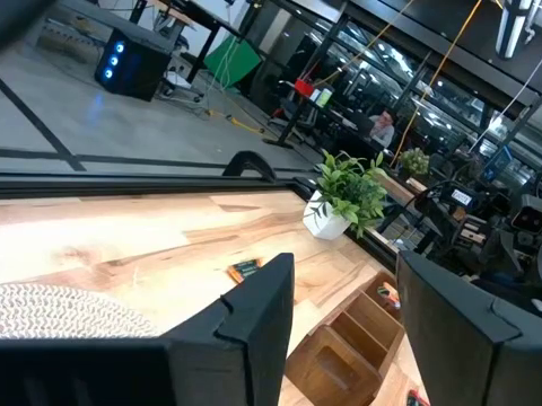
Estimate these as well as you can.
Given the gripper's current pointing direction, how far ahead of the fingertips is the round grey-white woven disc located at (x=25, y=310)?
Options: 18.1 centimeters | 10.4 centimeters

10.4 centimeters

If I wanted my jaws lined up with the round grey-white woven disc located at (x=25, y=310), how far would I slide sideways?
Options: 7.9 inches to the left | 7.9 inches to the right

7.9 inches to the left

